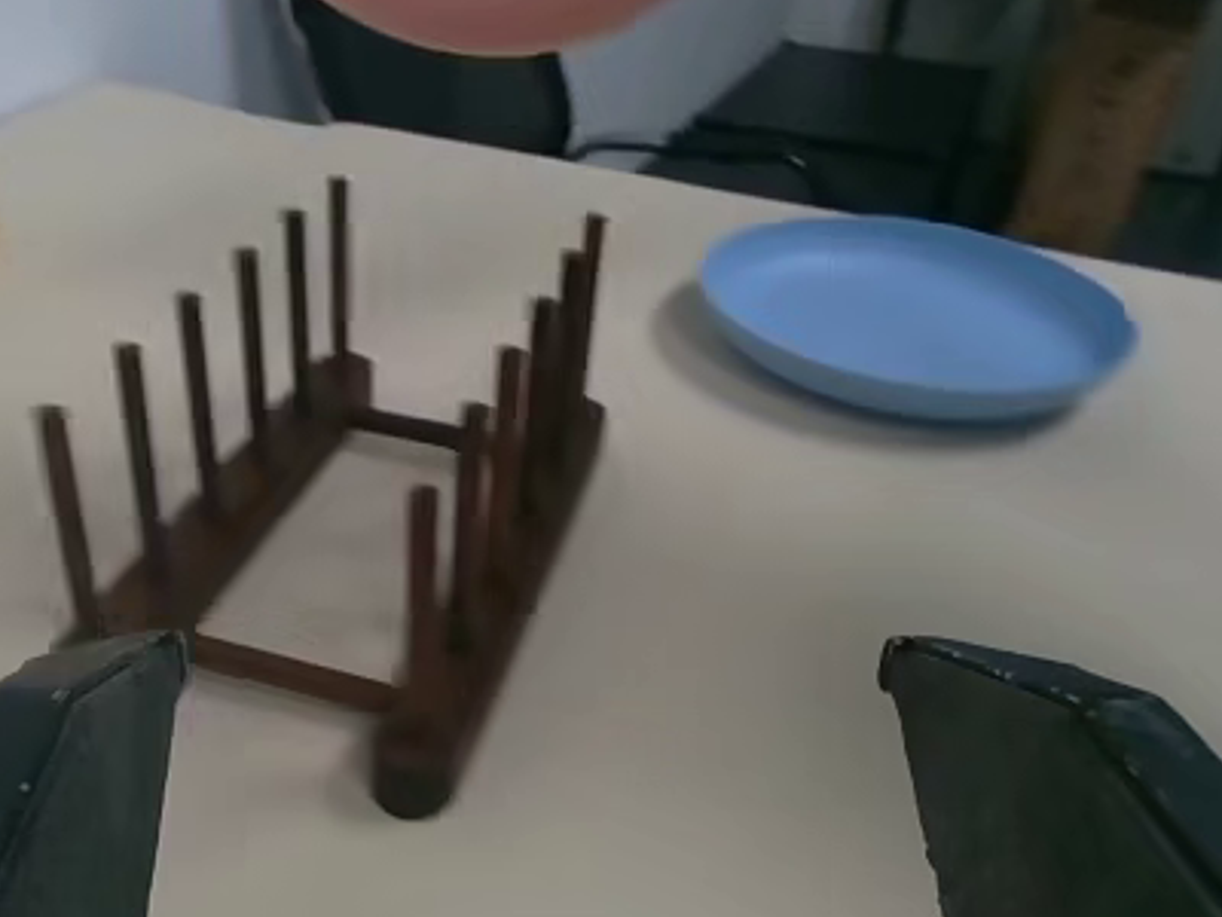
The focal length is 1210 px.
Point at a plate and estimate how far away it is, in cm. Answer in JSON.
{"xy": [905, 319], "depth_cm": 54.2}
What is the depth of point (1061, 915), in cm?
7.7
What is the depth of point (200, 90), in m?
0.87
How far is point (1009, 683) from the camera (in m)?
0.09
